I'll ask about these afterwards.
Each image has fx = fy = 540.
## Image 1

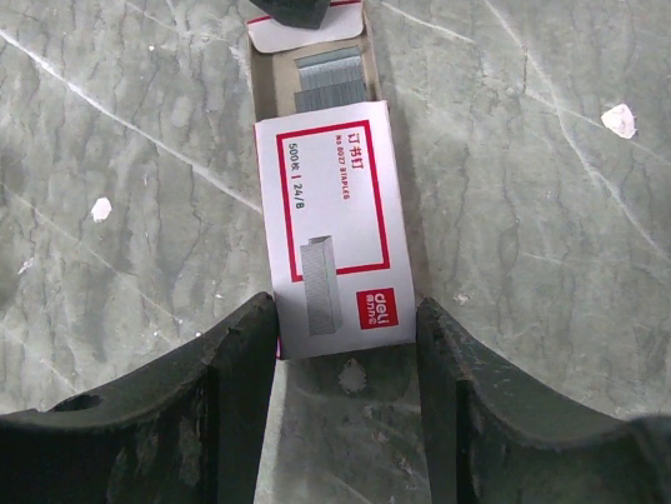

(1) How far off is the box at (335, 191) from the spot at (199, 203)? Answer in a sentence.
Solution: The distance separating the spot at (199, 203) and the box at (335, 191) is roughly 46 millimeters.
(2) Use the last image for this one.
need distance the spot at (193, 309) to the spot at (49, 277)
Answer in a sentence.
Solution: The spot at (193, 309) and the spot at (49, 277) sit about 49 millimeters from each other.
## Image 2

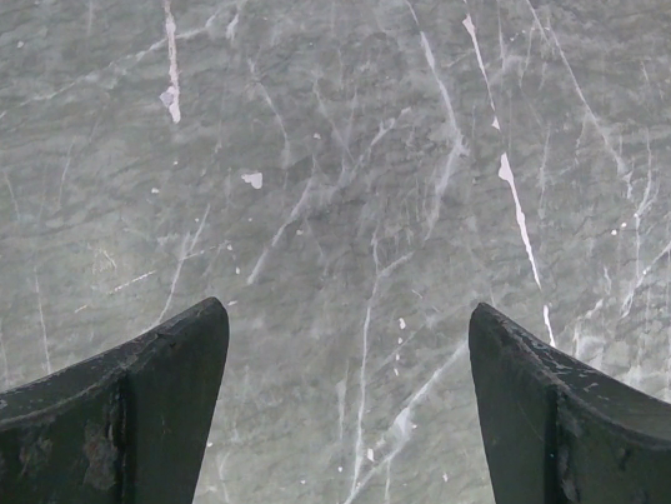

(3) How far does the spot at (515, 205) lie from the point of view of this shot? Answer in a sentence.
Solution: Relative to the camera, the spot at (515, 205) sits at a depth of 377 millimeters.
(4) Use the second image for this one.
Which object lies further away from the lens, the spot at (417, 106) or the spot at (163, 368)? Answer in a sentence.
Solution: From the camera's viewpoint, the farther of the spot at (417, 106) and the spot at (163, 368) is the spot at (417, 106).
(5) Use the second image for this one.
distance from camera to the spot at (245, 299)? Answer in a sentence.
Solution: In camera coordinates, the spot at (245, 299) has a depth of 344 millimeters.
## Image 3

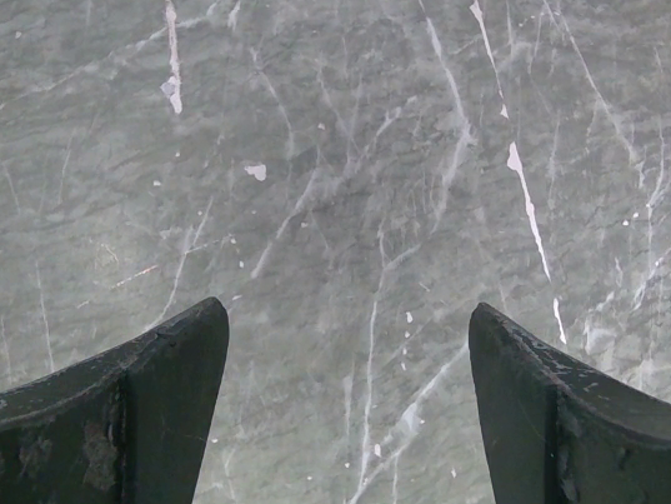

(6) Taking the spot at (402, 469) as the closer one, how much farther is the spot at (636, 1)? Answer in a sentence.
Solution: Depth-wise, the spot at (636, 1) exceeds the spot at (402, 469) by 90 millimeters.
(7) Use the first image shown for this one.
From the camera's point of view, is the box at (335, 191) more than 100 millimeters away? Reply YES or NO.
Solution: YES
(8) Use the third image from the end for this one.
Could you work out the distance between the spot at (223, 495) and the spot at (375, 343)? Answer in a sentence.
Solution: Measured in 3D, the distance from the spot at (223, 495) to the spot at (375, 343) is 59 millimeters.
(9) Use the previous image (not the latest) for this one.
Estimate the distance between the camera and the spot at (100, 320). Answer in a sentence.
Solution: The spot at (100, 320) appears at a camera distance of 332 millimeters.
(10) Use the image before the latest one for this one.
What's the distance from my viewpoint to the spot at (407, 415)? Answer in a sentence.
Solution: The camera is separated from the spot at (407, 415) by 337 millimeters.
